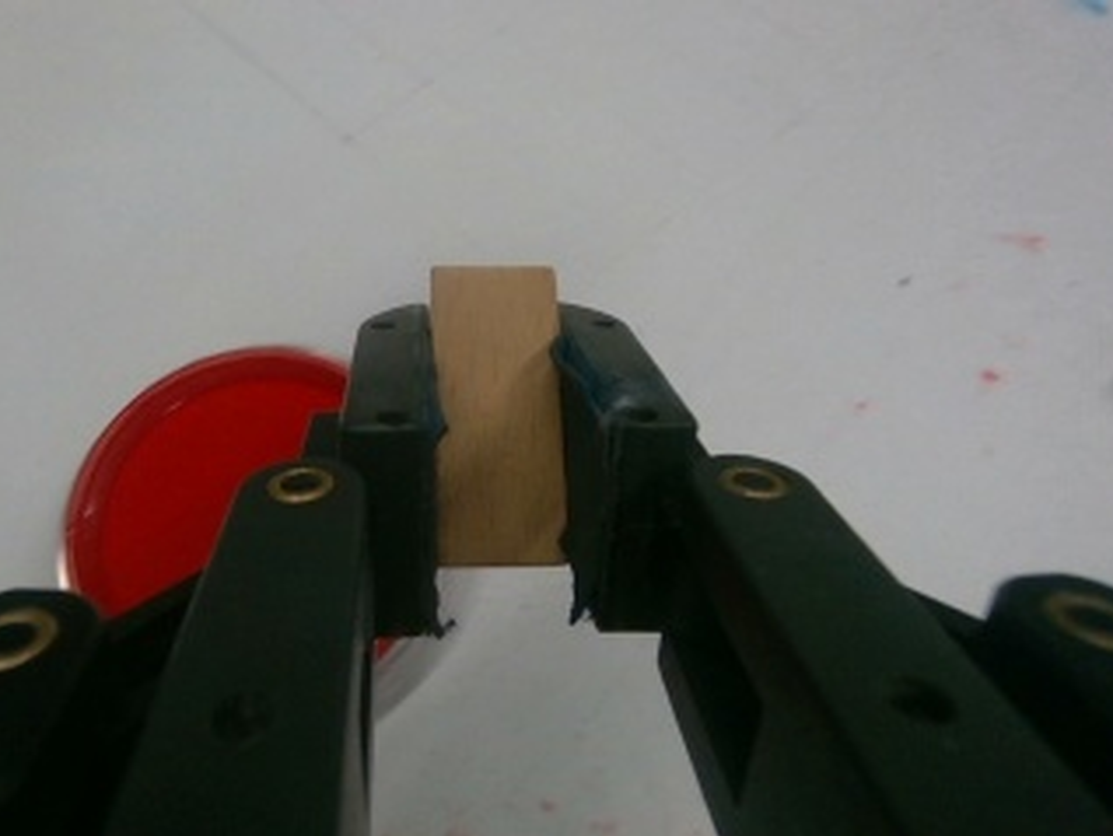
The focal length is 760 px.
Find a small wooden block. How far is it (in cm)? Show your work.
Pixel: (495, 320)
Endpoints: (494, 269), (503, 566)
Apparent size = sqrt((503 - 494)**2 + (566 - 269)**2) = 297 px
Actual size ~ 4.1 cm
Distance from the camera = focal length * actual size / apparent size = 760 * 4.1 / 297 = 10.5 cm
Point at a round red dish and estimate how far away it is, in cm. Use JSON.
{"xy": [218, 418], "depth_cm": 16.4}
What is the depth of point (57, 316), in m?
0.19
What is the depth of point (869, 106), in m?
0.21
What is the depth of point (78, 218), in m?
0.20
